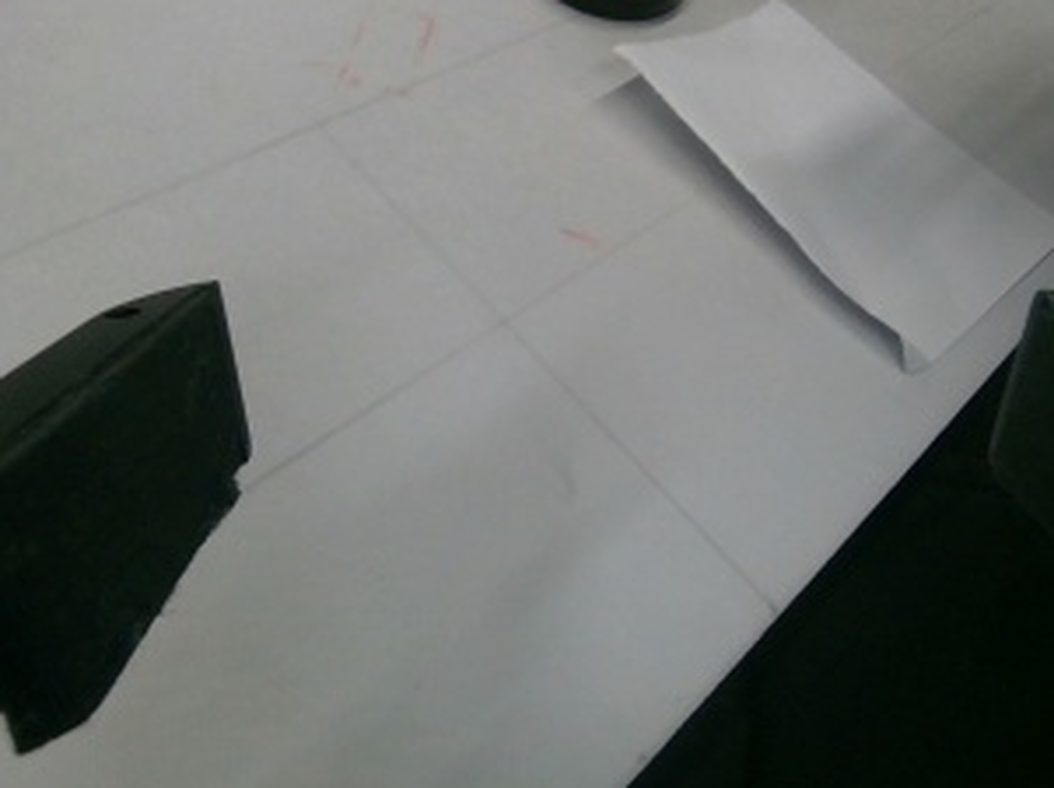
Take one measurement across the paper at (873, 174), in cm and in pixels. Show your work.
Actual span ≈ 15.0 cm
Opposite edges: (731, 22), (992, 301)
Apparent span = sqrt((992 - 731)^2 + (301 - 22)^2) = 382 px
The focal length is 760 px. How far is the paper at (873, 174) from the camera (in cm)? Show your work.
Depth = focal length * actual span / apparent span = 760 * 15.0 / 382 = 29.8 cm
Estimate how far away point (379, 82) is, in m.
0.256
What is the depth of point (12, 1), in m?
0.240
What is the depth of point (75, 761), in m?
0.148
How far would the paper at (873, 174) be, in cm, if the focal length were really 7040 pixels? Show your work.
Depth = focal length * actual span / apparent span = 7040 * 15.0 / 382 = 276.4 cm
